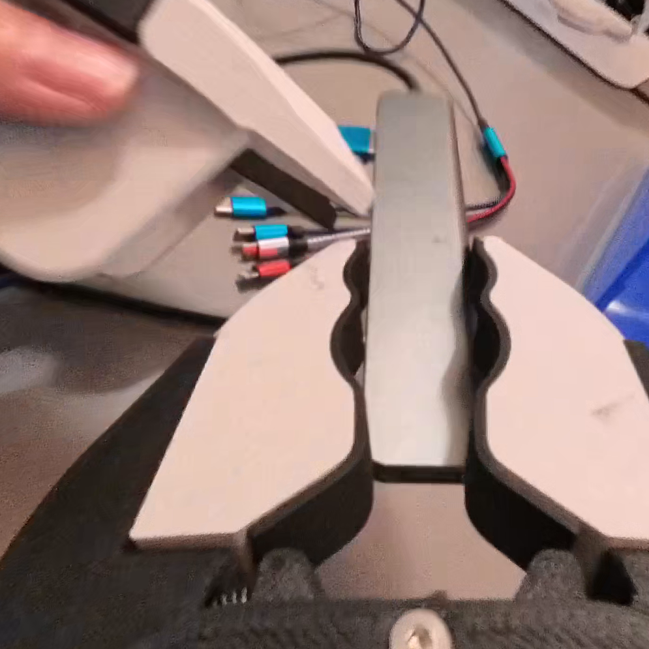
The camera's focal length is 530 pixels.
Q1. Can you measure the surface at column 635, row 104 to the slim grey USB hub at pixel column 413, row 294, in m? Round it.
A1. 0.44 metres

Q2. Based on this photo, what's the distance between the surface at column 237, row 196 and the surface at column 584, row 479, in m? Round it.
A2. 0.21 metres

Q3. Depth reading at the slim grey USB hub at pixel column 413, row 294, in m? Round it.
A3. 0.13 metres

